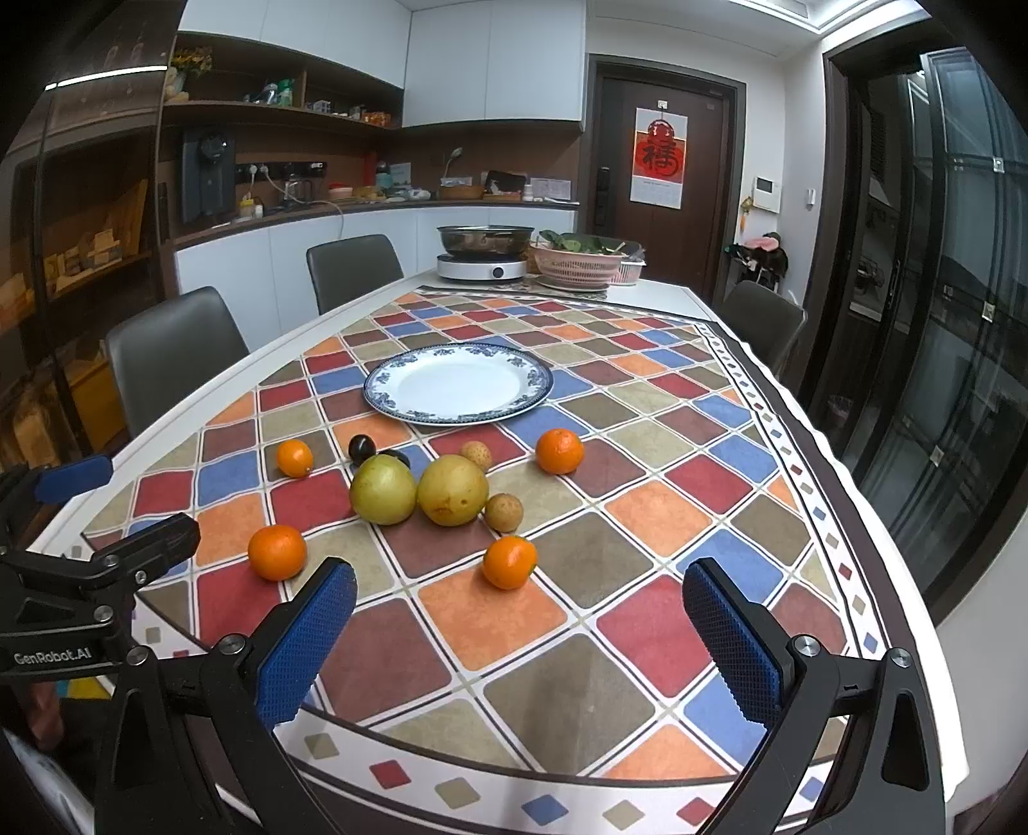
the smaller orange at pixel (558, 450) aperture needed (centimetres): 3.9
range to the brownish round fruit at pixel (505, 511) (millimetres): 261
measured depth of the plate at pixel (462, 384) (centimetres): 46.0
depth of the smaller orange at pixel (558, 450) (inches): 12.3
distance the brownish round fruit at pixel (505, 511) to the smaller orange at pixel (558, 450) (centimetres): 7.6
